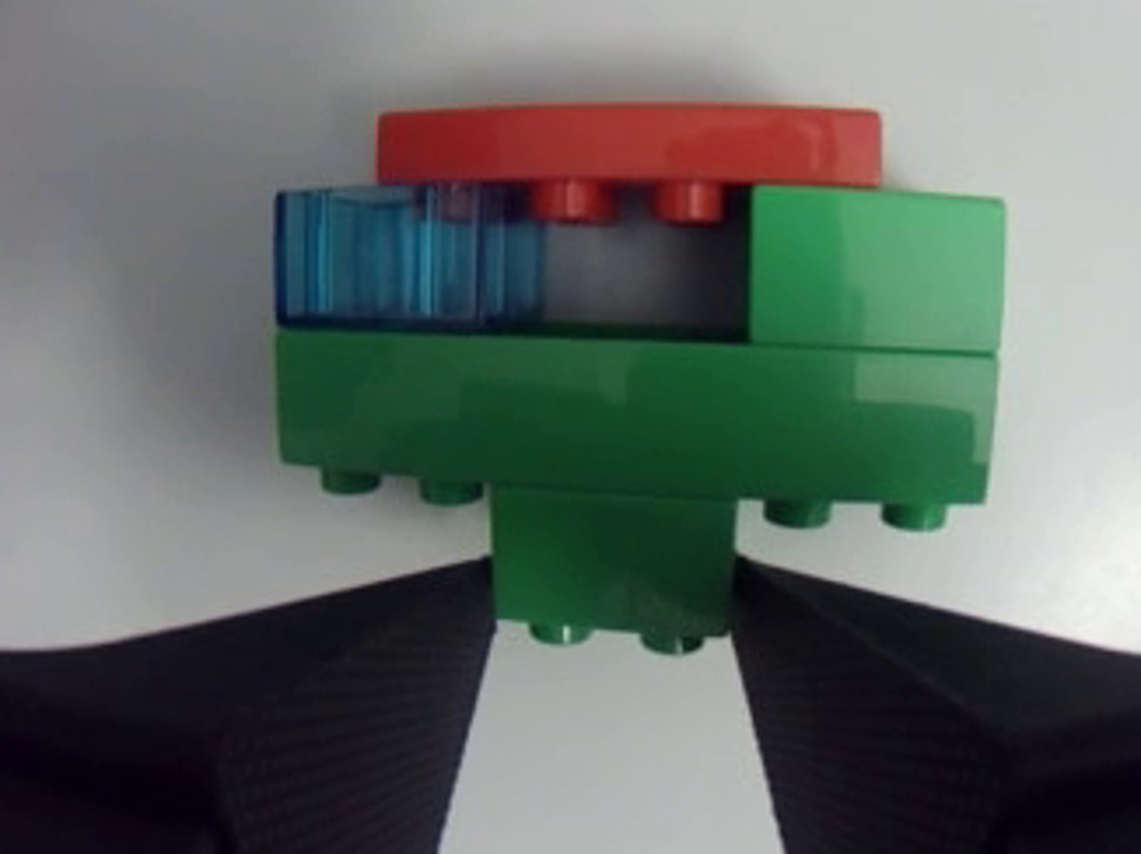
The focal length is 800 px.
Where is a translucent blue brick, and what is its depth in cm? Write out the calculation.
Position in the image: (393, 253)
Opposite edges: (407, 187), (407, 323)
Span in the image = 323 - 187 = 136 px
Real span ~ 1.7 cm
Distance = focal length * real span / span in the image = 800 * 1.7 / 136 = 10.0 cm
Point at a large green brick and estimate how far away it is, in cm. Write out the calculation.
Position in the image: (540, 411)
Opposite edges: (633, 491), (637, 340)
Span in the image = sqrt((637 - 633)**2 + (491 - 340)**2) = 151 px
Real span ~ 1.7 cm
Distance = focal length * real span / span in the image = 800 * 1.7 / 151 = 9.0 cm
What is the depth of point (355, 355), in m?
0.09
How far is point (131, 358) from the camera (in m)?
0.14
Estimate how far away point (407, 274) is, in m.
0.09
